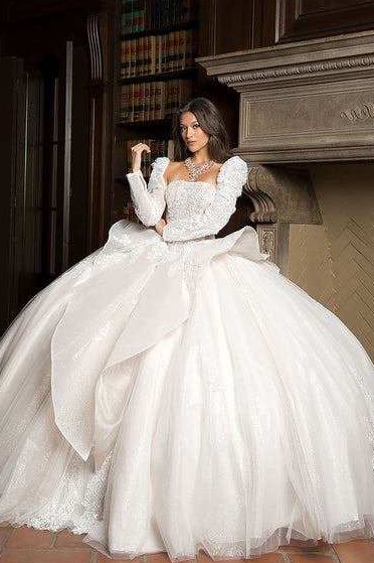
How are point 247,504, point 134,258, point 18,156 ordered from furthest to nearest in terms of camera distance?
1. point 18,156
2. point 134,258
3. point 247,504

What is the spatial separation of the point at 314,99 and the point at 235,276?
1608mm

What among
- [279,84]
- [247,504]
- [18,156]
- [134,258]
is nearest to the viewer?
[247,504]

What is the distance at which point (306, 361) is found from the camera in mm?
2579

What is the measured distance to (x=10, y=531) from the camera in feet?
8.11

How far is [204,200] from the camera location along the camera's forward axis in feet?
10.5

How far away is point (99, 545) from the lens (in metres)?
2.35

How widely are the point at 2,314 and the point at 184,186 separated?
271 cm

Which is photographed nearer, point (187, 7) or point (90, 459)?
point (90, 459)

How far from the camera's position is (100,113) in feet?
17.0

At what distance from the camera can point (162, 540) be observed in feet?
7.60

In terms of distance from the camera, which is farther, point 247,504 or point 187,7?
point 187,7

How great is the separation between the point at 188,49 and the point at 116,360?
9.91 feet

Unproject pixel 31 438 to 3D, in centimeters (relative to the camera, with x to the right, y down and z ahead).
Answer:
(-58, 58, 262)

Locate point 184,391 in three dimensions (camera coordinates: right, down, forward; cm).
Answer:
(-1, 37, 238)

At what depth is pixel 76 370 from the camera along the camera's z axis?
8.47 feet

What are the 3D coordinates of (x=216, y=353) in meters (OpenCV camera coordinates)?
(0.10, 0.25, 2.49)

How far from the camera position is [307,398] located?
2484 mm

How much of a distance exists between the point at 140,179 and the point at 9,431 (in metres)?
1.26

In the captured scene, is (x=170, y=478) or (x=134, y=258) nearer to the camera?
(x=170, y=478)

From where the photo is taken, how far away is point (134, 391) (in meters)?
2.42

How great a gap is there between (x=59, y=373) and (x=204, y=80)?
2609 mm

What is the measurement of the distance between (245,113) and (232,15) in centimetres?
63
